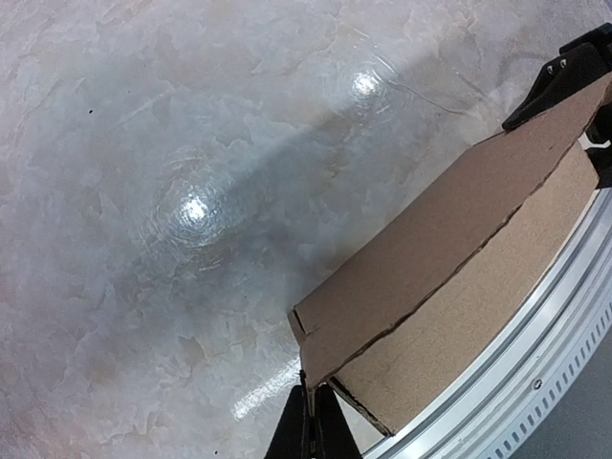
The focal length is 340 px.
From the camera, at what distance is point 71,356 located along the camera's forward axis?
0.605 feet

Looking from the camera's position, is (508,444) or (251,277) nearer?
(251,277)

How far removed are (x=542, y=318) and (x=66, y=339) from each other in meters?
0.375

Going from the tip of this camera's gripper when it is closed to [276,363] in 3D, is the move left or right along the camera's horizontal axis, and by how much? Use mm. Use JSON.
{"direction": "left", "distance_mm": 21}

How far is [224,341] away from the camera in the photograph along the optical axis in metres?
0.202

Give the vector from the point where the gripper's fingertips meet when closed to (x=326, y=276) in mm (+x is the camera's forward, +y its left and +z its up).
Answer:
(118, -11, 21)

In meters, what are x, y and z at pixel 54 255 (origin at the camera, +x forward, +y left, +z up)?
(0.186, 0.172, -0.017)

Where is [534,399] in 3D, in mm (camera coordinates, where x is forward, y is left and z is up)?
(232, -206, -153)

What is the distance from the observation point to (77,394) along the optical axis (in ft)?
0.601

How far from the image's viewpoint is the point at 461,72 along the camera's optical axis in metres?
0.235

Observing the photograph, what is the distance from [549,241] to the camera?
0.128 meters

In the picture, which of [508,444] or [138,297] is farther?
[508,444]

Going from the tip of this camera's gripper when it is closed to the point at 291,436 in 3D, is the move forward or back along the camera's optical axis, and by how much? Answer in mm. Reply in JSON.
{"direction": "back", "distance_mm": 28}

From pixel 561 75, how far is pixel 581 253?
0.616 ft

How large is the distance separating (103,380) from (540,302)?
346mm

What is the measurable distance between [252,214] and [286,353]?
0.091 m

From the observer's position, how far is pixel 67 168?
190 mm

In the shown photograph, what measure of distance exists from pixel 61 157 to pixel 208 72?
0.120 meters

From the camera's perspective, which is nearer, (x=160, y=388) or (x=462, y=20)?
(x=160, y=388)

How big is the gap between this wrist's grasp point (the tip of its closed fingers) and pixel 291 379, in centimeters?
12.2

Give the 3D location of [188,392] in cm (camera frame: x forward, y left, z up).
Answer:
(19.6, 7.8, -10.7)

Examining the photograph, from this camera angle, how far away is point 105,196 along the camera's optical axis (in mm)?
194

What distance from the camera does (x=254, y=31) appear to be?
21.2 cm

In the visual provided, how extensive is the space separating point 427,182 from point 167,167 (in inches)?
6.90

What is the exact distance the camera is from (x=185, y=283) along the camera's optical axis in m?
0.200
